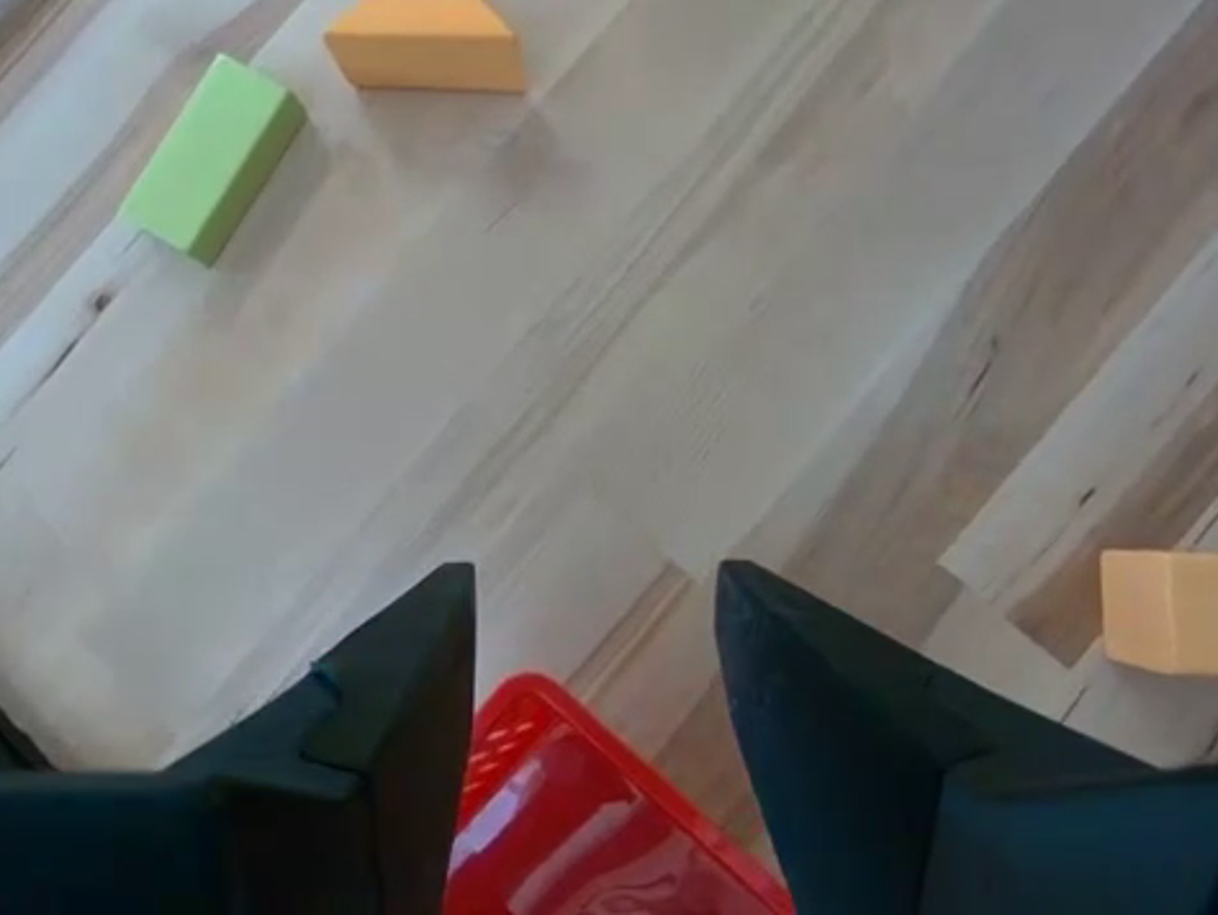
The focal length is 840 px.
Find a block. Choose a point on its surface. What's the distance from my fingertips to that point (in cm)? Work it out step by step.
Where the fingertips would meet: at (606, 606), depth: about 11.0 cm
Block: at (1206, 615), depth: about 19.5 cm
Forward = object depth - fingertip depth = 19.5 - 11.0 = 8.5 cm
Right of the fingertips: about 15.1 cm
Down from the fingertips: about 1.8 cm
Distance = sqrt(forward^2 + right^2 + down^2) = sqrt(8.5^2 + 15.1^2 + 1.8^2) = 17.4 cm
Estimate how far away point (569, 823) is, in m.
0.227
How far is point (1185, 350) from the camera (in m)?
0.232
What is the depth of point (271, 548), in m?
0.259
